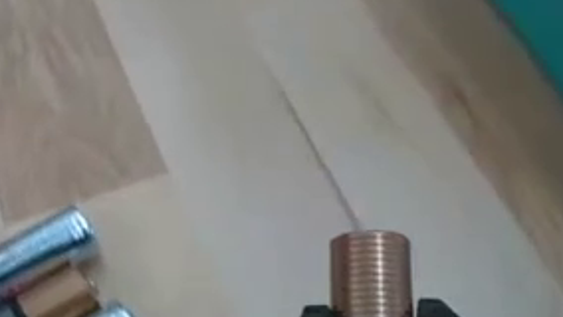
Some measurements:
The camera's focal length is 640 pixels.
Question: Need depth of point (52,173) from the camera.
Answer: Estimated at 181 mm.

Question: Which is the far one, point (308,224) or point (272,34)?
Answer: The more distant is point (272,34).

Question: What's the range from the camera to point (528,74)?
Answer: 219 mm.

